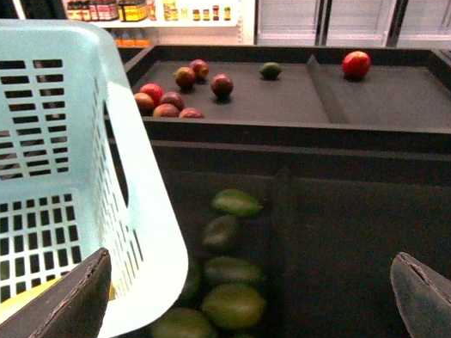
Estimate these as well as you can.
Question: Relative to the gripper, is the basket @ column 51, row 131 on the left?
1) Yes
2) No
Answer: 1

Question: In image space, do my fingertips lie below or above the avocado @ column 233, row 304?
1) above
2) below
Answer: 1

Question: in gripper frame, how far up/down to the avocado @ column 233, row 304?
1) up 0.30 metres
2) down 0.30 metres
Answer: 2

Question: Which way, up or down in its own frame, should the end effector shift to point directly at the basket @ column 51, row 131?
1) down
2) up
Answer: 1

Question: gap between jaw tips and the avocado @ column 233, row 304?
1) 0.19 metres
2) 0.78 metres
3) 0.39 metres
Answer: 3

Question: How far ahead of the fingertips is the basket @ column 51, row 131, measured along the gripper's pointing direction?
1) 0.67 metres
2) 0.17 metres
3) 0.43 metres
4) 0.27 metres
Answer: 4

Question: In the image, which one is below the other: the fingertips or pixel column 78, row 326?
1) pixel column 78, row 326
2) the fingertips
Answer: 1

